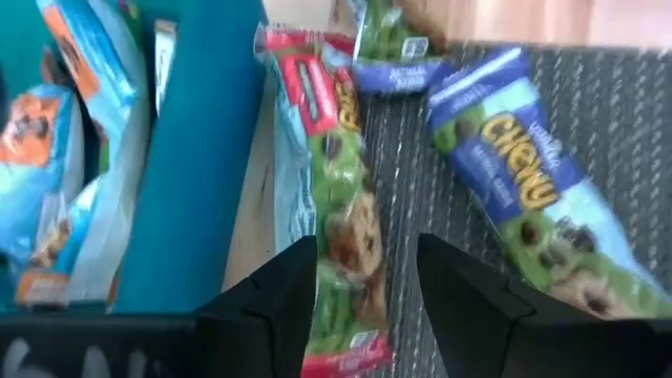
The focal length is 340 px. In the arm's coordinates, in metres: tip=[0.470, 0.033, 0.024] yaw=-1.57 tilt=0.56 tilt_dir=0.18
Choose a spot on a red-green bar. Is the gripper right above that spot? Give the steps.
Red-green bar: pixel (341, 200)
Spot straight below the gripper: (369, 251)
Error right in the image ≈ -0.009 m
Error up in the image ≈ 0.017 m
Image right, in the arm's axes = (cos(yaw), sin(yaw)) = (cos(-1.57), sin(-1.57)) = (0.001, -1.000)
Image up, in the arm's axes = (-sin(yaw), cos(yaw)) = (1.000, 0.001)
Move = error right * image right + error up * image up = -0.009 * (0.001, -1.000) + 0.017 * (1.000, 0.001) = (0.017, 0.009) m
Goal = tip + move = (0.470, 0.033) + (0.017, 0.009) = (0.487, 0.042) m
Length of the move = sqrt(0.017^2 + 0.009^2) = 0.019 m
Lined up (within 0.02 m)? 0.019 < 0.02, so yes
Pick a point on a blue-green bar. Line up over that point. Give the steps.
Blue-green bar: pixel (530, 200)
Spot straight below the gripper: (369, 251)
Error right in the image ≈ 0.052 m
Error up in the image ≈ 0.016 m
Image right, in the arm's axes = (cos(yaw), sin(yaw)) = (cos(-1.57), sin(-1.57)) = (0.001, -1.000)
Image up, in the arm's axes = (-sin(yaw), cos(yaw)) = (1.000, 0.001)
Move = error right * image right + error up * image up = 0.052 * (0.001, -1.000) + 0.016 * (1.000, 0.001) = (0.016, -0.052) m
Goal = tip + move = (0.470, 0.033) + (0.016, -0.052) = (0.486, -0.019) m
Length of the move = sqrt(0.016^2 + (-0.052)^2) = 0.054 m
Lined up already (within 0.02 m)? 0.054 >= 0.02, so no
